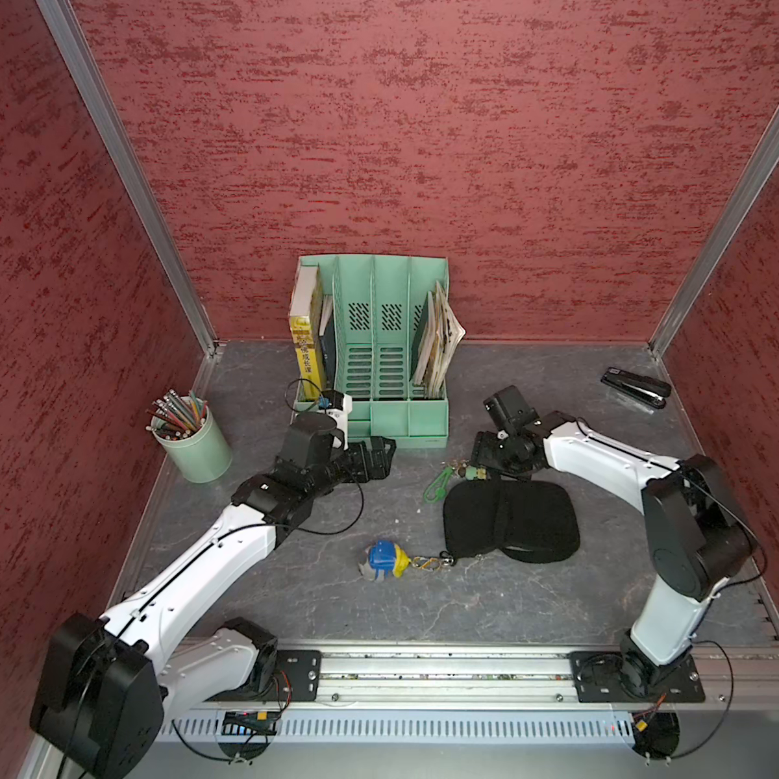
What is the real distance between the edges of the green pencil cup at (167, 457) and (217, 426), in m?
0.119
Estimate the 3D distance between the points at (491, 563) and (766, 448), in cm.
57.1
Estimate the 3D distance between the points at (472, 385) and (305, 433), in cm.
61.2
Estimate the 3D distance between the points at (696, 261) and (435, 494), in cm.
79.0
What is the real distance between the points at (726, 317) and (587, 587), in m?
0.648
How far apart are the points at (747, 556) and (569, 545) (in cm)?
39.8
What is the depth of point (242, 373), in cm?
117.4
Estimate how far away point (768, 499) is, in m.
0.897
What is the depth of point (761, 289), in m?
0.911
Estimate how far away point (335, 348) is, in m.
1.053
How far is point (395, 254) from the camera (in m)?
1.055
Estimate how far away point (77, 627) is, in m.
0.414
